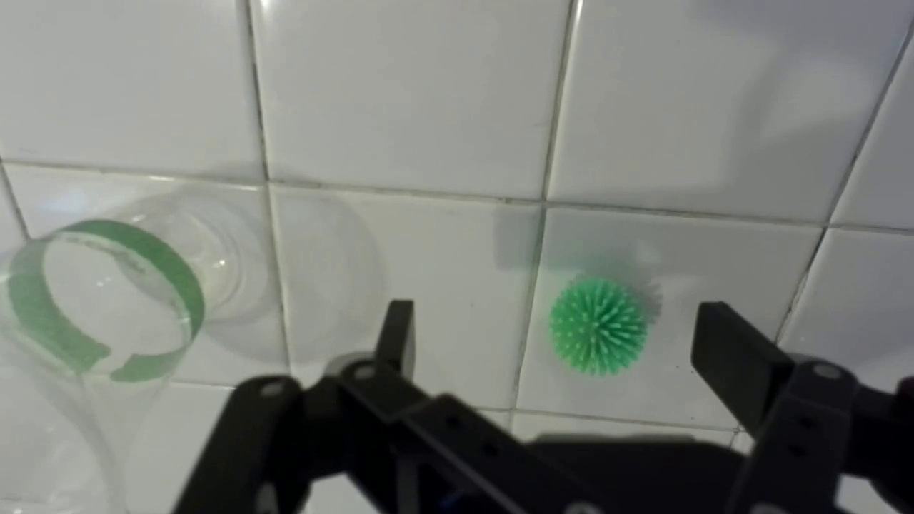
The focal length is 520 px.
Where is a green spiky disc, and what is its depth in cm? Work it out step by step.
Pixel: (598, 327)
Opposite edges: (550, 313), (644, 340)
Apparent size = √((644 − 550)² + (340 − 313)²) = 98 px
Physical size ≈ 4.0 cm
Depth = focal length × physical size / apparent size = 520 × 4.0 / 98 = 21.2 cm
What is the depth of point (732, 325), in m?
0.14
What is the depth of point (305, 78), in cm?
19.2
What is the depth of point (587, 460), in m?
0.09
